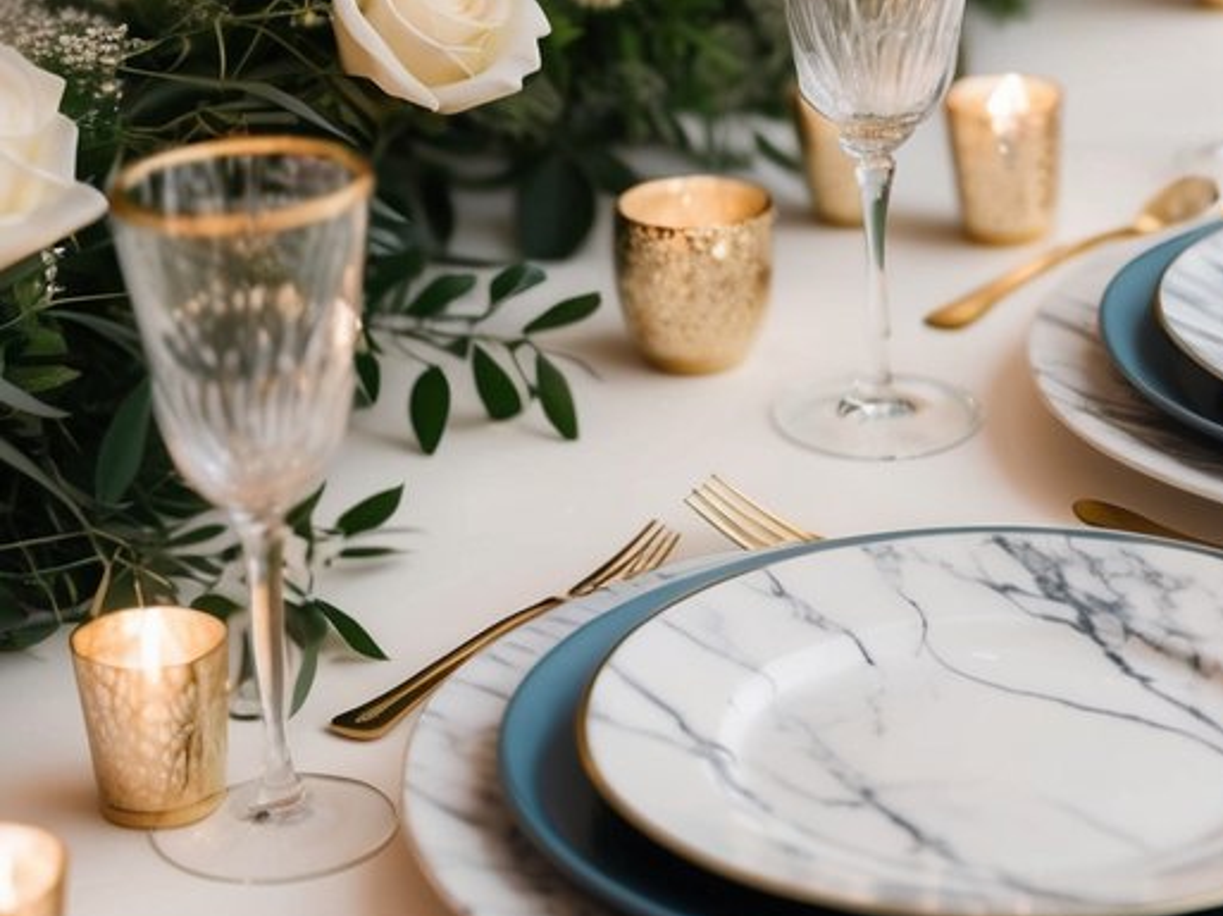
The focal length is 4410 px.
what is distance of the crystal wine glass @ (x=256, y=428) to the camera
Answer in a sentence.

It's about 1.21 meters away.

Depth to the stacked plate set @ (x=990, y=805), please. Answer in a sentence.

The stacked plate set @ (x=990, y=805) sits about 1.27 meters away.

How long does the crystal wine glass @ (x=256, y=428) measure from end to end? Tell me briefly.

close to 0.20 meters

